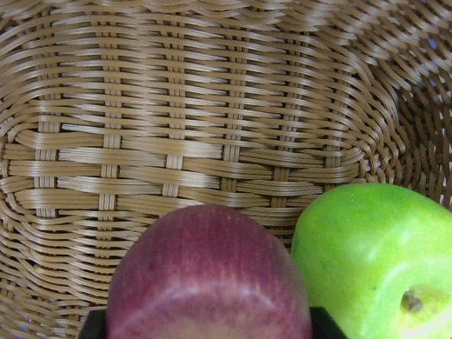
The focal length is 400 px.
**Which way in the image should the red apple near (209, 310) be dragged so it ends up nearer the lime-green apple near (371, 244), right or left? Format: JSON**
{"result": "right"}

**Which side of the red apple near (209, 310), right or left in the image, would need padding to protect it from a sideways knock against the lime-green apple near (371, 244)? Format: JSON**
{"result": "right"}

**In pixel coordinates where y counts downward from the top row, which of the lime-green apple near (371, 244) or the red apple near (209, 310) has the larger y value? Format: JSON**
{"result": "the red apple"}

